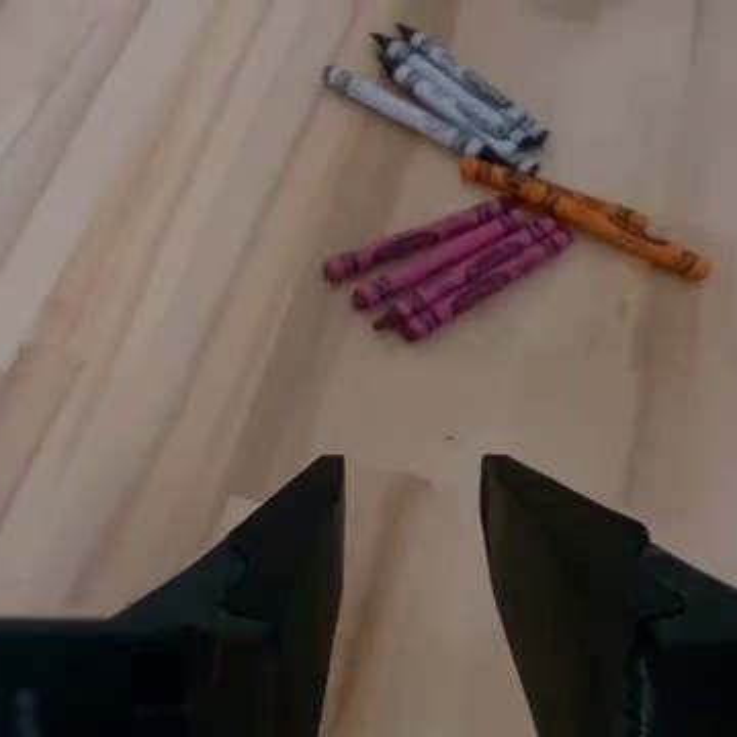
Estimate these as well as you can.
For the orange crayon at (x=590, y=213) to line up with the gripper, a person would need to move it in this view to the left.
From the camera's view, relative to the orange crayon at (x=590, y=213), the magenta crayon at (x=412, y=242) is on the left.
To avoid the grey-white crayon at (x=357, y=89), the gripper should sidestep right.
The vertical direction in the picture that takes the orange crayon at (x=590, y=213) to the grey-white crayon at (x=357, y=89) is up.
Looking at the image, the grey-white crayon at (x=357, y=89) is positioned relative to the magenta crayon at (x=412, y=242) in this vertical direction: up.
